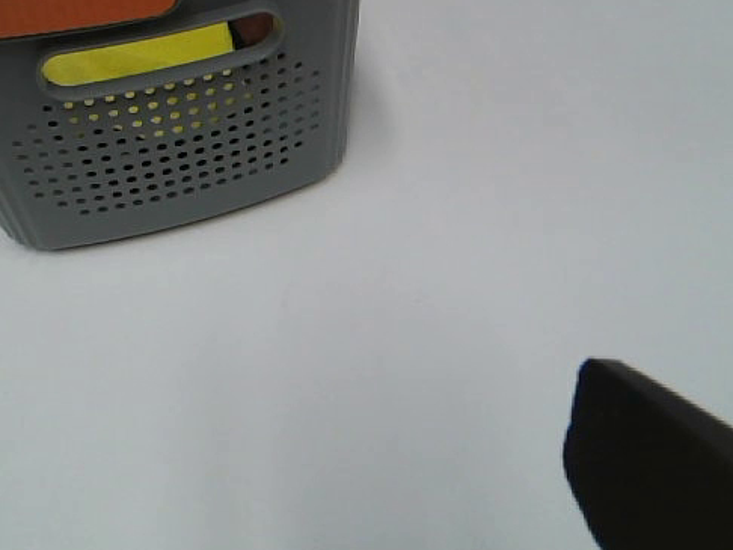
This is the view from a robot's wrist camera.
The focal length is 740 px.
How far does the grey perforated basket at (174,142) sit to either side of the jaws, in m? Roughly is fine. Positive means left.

0.05

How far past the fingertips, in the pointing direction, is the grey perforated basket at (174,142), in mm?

295

